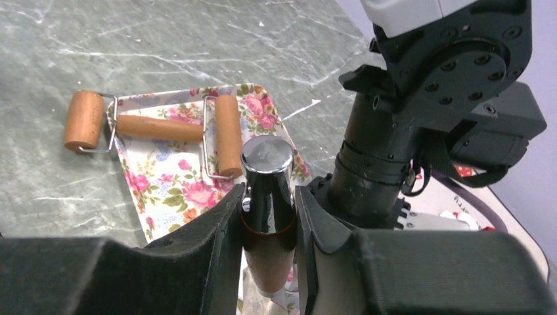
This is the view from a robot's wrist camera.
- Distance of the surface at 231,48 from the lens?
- about 45.6 cm
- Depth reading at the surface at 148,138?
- about 32.7 cm
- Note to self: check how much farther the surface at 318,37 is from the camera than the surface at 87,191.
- about 30.0 cm
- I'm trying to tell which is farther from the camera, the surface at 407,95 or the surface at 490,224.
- the surface at 490,224
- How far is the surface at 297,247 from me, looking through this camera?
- about 12.2 cm
